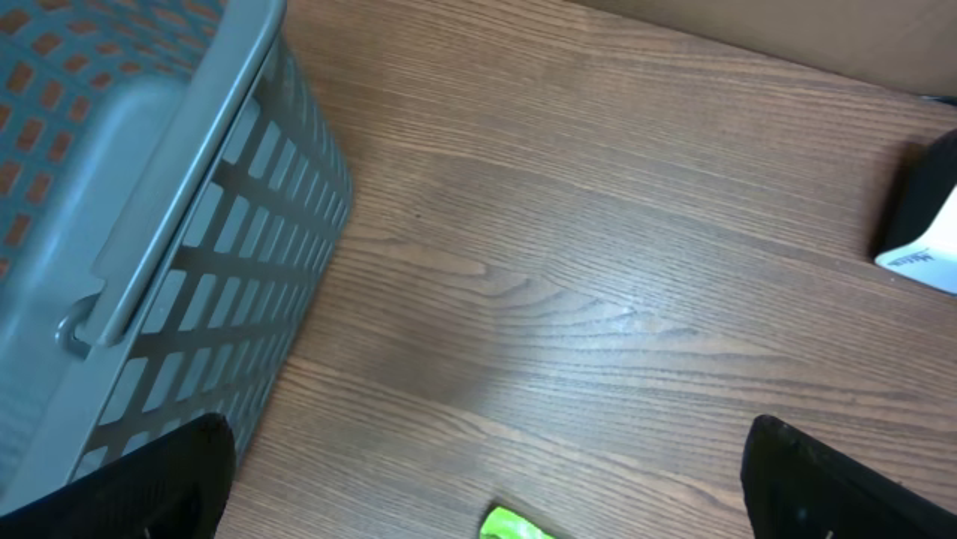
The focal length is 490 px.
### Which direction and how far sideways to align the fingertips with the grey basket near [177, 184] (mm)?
Looks like 94 mm to the left.

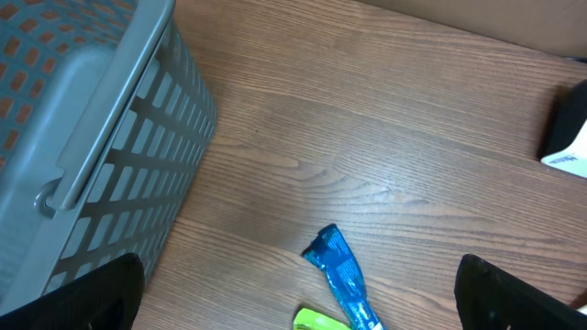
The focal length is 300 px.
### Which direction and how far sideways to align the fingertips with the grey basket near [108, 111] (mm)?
Looks like 94 mm to the left.

